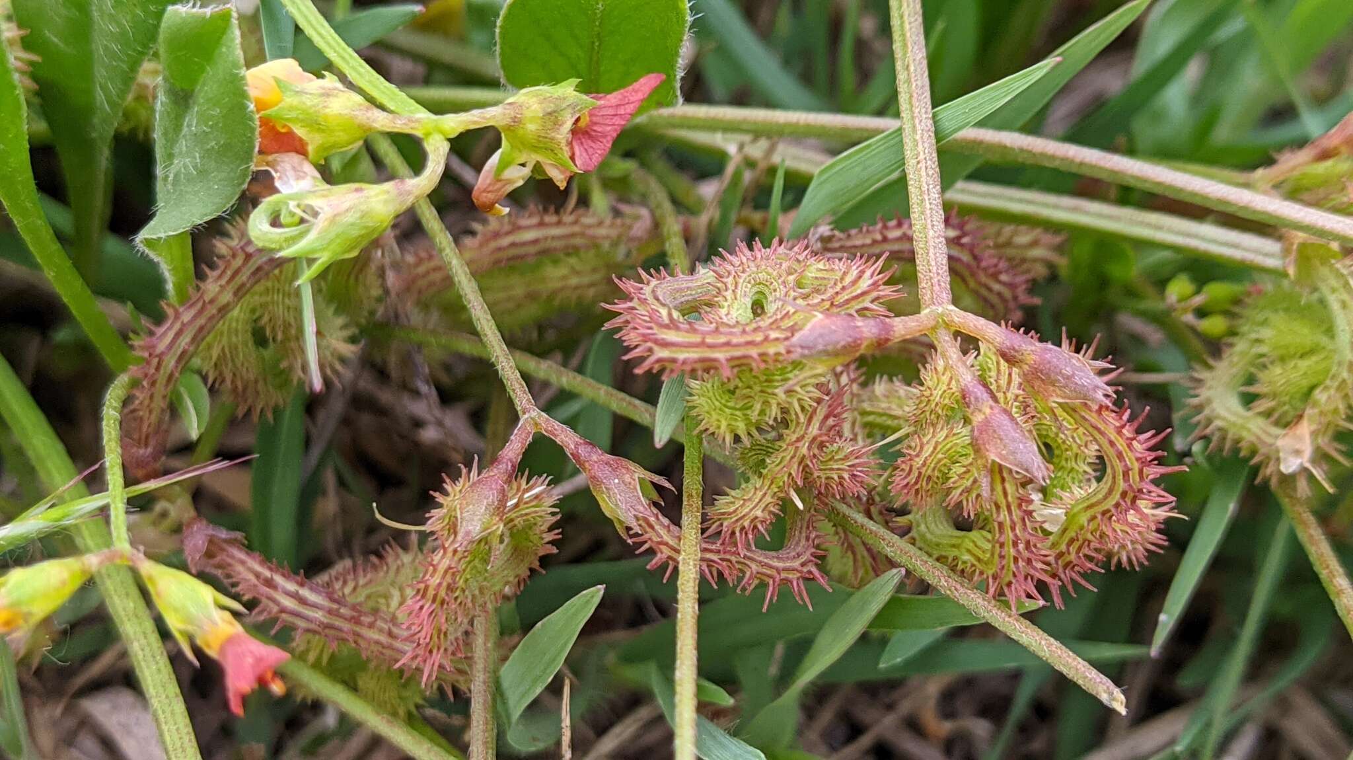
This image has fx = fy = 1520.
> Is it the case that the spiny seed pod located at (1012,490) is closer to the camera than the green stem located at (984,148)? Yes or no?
yes
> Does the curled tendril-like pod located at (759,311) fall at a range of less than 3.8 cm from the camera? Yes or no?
no
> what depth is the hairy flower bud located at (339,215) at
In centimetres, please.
7.7 cm
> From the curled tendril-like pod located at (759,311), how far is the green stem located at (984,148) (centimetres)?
2.6 cm
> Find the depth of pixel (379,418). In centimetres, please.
12.0 cm
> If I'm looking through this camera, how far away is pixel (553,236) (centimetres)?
10.4 cm
